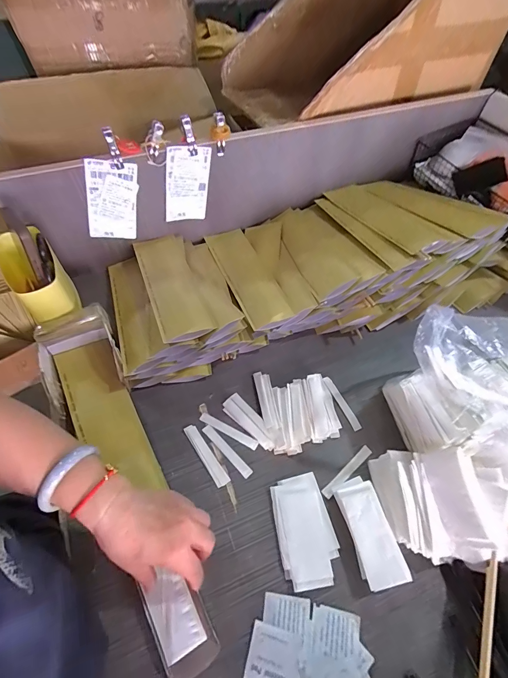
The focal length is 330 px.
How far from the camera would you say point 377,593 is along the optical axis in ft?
1.244

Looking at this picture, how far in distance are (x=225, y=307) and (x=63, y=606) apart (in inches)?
15.17

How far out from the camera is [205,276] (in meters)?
0.569

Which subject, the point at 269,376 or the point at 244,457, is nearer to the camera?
the point at 244,457

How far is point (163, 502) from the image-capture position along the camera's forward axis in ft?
1.109

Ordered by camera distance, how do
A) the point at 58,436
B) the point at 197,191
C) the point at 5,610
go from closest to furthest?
the point at 5,610
the point at 58,436
the point at 197,191

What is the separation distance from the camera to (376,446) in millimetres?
471

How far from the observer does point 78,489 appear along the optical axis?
309mm

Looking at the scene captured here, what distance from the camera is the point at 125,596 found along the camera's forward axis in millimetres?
375

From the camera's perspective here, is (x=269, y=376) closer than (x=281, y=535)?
No

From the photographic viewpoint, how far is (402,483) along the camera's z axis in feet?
1.349

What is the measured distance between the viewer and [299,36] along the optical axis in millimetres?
799

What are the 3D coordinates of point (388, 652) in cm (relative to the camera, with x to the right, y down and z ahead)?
(14.1, 32.8, 35.0)

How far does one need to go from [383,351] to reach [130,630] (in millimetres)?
487

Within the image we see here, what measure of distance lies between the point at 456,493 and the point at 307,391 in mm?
217

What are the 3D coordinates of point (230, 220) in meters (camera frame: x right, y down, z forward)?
(-0.048, -0.237, 0.668)

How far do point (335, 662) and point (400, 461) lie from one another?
21.9cm

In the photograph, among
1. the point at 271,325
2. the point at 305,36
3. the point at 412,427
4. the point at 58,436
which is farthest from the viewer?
the point at 305,36

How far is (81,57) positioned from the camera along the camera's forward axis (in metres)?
1.049

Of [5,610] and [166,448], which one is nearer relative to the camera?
[5,610]

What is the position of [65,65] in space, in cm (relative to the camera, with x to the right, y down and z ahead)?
(-53.4, -77.3, 94.4)

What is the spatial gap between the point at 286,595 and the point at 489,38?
1.003 metres

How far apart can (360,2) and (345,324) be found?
832 millimetres
